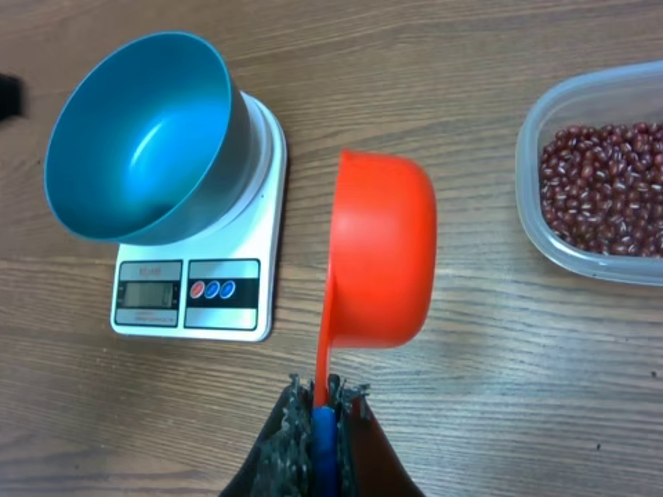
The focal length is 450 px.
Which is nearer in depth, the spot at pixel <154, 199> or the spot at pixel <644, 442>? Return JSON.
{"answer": "spot at pixel <644, 442>"}
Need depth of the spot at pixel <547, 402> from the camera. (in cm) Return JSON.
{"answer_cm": 27}
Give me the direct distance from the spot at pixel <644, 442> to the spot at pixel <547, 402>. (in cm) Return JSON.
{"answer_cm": 5}
